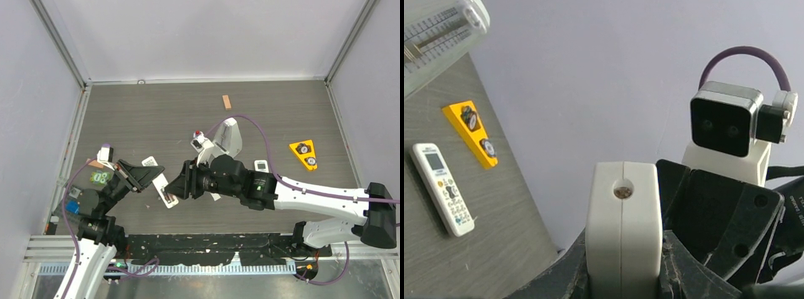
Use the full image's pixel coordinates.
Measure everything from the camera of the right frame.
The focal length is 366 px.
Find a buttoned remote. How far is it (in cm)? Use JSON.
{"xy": [444, 191], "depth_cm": 47.6}
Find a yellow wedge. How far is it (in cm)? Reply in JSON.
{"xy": [473, 132], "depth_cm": 64.5}
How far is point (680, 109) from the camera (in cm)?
85.3
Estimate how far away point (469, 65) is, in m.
0.793
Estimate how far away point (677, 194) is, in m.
0.234
